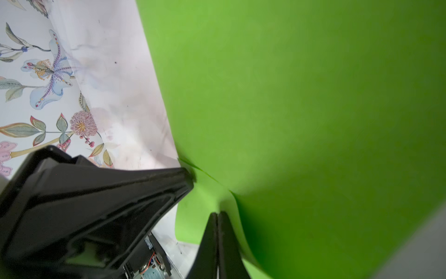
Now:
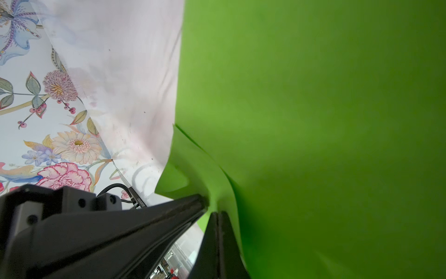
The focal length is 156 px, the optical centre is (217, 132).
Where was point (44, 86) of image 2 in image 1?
[71, 124]
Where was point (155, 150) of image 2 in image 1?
hidden
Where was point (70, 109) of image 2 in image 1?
[90, 143]
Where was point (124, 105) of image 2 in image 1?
[135, 140]
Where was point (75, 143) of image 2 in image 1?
hidden
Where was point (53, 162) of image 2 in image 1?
hidden
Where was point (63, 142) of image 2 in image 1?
hidden
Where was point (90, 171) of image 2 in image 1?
hidden
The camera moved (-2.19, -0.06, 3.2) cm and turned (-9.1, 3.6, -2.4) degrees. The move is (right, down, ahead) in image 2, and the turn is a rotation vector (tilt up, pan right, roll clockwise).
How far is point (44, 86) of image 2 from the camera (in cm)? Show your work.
In image 1: (71, 124)
Lens distortion: small
Without the rotation = (71, 124) rotated by (9.1, -3.6, 2.4) degrees = (48, 90)
Disparity in x = 48 − 44 = 4 px, too small to triangulate
Depth ≈ 47.3 cm
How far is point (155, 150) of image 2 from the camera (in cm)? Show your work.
In image 1: hidden, so can't triangulate
Depth ≈ 14.2 cm
